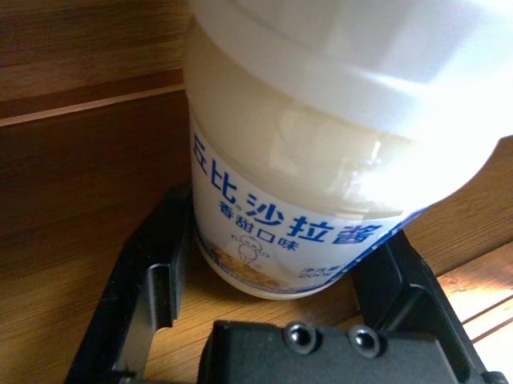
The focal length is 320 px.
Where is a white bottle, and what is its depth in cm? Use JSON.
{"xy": [330, 83], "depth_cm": 4.6}
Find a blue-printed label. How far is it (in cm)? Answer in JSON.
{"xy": [280, 247], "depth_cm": 6.6}
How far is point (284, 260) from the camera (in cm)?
7.0
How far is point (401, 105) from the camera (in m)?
0.045
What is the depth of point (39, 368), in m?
0.086
